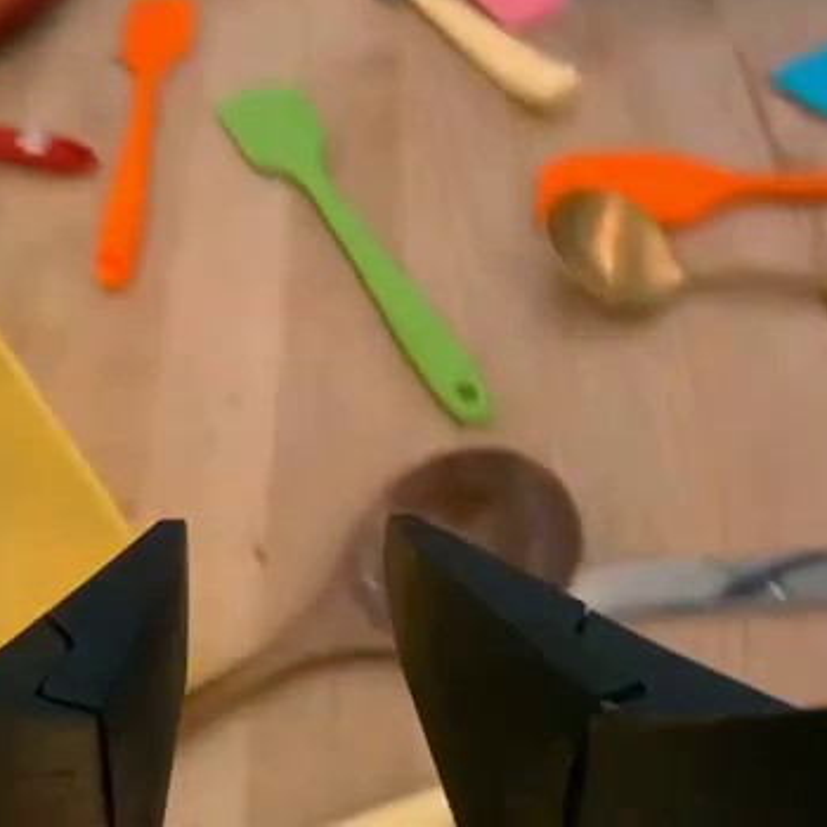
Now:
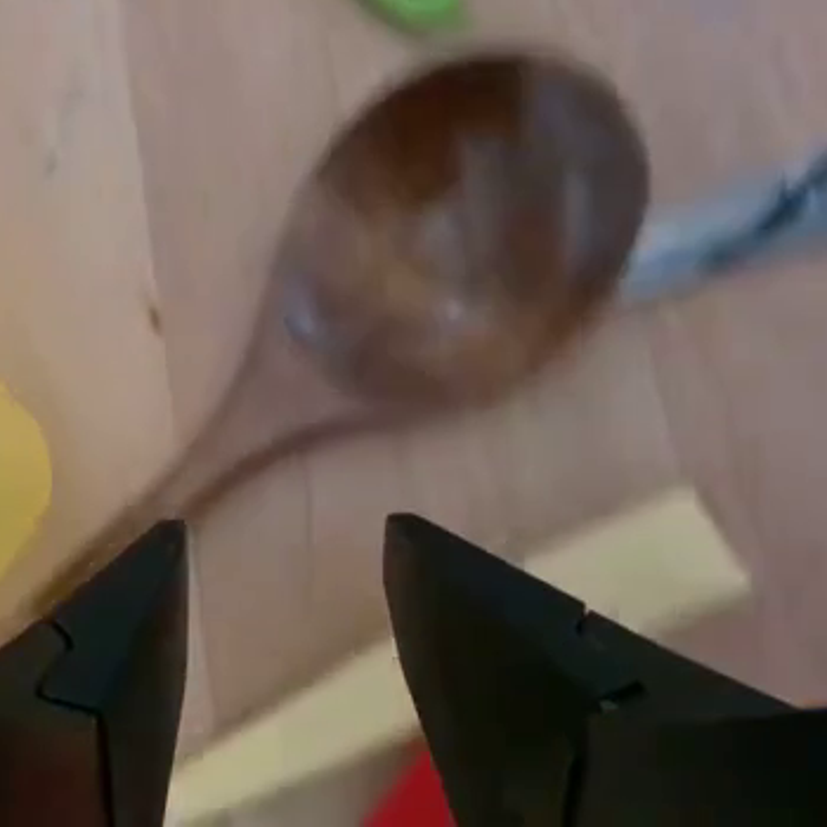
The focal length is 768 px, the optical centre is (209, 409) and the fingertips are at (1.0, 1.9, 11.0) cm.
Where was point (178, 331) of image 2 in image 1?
[275, 568]
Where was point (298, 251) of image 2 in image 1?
[369, 535]
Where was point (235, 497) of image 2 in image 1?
[292, 688]
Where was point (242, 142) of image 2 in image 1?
[343, 457]
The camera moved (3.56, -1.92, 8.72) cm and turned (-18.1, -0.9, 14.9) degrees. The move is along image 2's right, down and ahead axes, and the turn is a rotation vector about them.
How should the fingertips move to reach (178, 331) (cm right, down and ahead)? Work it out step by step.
In image 1: (275, 568)
Lens distortion: small
Corrected for the turn = (275, 568) rotated by (18.1, 0.9, -14.9) degrees = (293, 302)
Shift in x = 293 − 178 = 115 px
Pixels from centre = 293 − 209 = 84 px
Depth = (focal length × move right − pixels from centre × move ahead) / shift = (768 × 3.56 − 84 × 8.72) / 115 = (2734.08 − 732.48) / 115 = 2001.6 / 115 = 17.4 cm
Right of the camera = (x − centre x) × depth / focal length = (178 − 209) × 17.4 / 768 = -0.7 cm
Down from the camera = (y − centre y) × depth / focal length = (331 − 409) × 17.4 / 768 = -1.8 cm
Offset = (right, down, depth) − fingertips = (-0.7, -1.8, 17.4) − (1.0, 1.9, 11.0) = (-1.7, -3.7, 6.4) cm
Between the fingers? no
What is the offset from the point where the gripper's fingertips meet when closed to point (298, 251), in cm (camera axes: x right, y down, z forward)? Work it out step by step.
In image 1: (369, 535)
Lens distortion: small
Corrected for the turn = (369, 535) rotated by (18.1, 0.9, -14.9) degrees = (378, 245)
Shift in x = 378 − 298 = 80 px
Pixels from centre = 378 − 209 = 169 px
Depth = (focal length × move right − pixels from centre × move ahead) / shift = (768 × 3.56 − 169 × 8.72) / 80 = (2734.08 − 1473.68) / 80 = 1260.4 / 80 = 15.8 cm
Right of the camera = (x − centre x) × depth / focal length = (298 − 209) × 15.8 / 768 = 1.8 cm
Down from the camera = (y − centre y) × depth / focal length = (251 − 409) × 15.8 / 768 = -3.3 cm
Offset = (right, down, depth) − fingertips = (1.8, -3.3, 15.8) − (1.0, 1.9, 11.0) = (0.8, -5.2, 4.8) cm
Between the fingers? no
